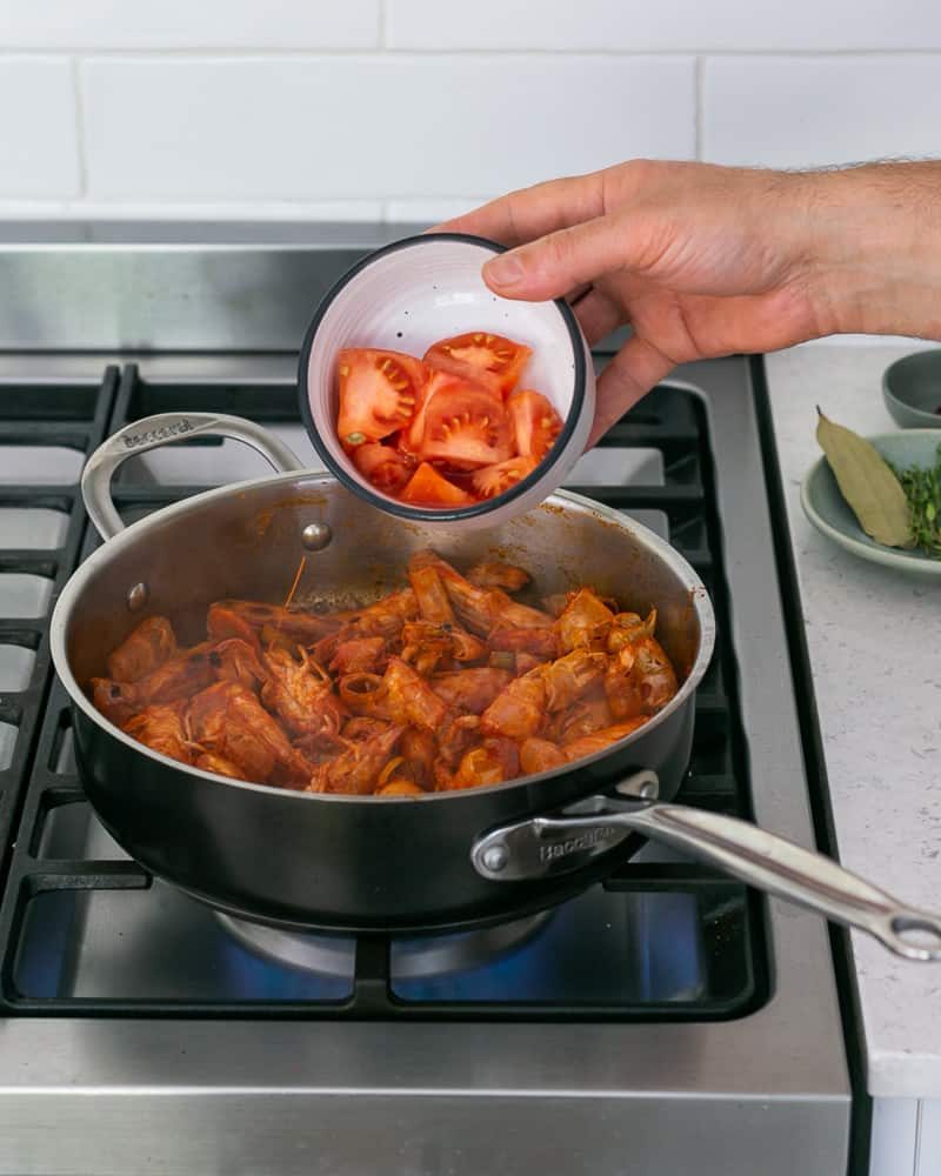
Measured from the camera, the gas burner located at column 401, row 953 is 97 centimeters away.
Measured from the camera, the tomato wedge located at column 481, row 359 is 103 centimeters away.
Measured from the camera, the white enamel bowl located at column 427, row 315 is 103 centimeters away.
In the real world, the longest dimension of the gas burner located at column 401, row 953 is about 13 centimeters.
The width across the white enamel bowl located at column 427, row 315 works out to 12 centimeters.
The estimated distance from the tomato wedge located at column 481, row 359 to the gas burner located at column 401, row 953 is 25 centimeters.
